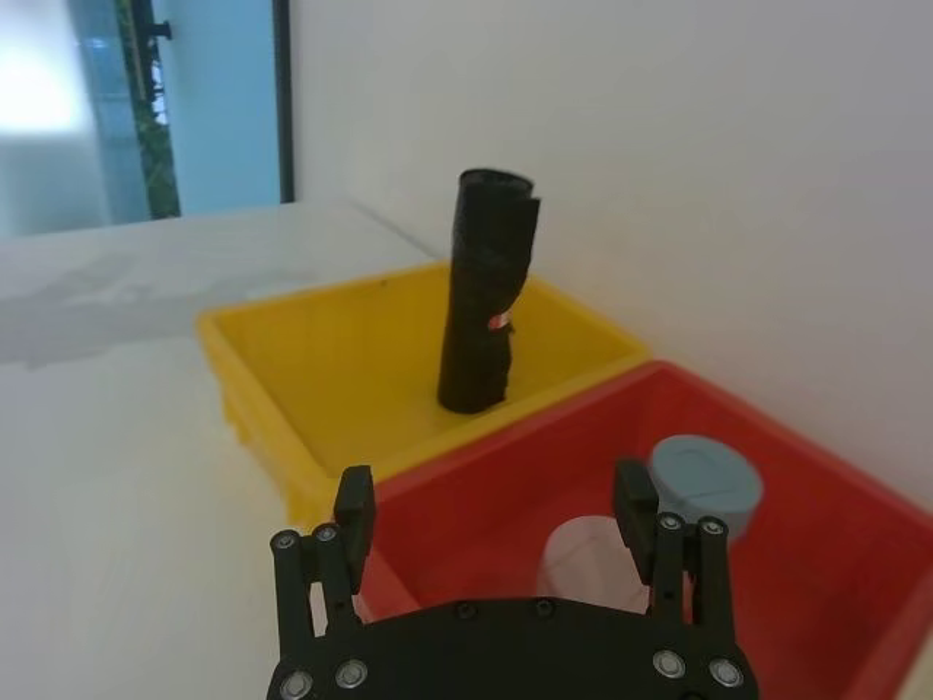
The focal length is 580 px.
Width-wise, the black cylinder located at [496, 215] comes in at 42 millimeters.
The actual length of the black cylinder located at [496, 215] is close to 164 millimeters.
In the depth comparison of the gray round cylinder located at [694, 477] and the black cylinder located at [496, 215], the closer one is the gray round cylinder.
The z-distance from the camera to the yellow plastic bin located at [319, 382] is 420 millimeters.
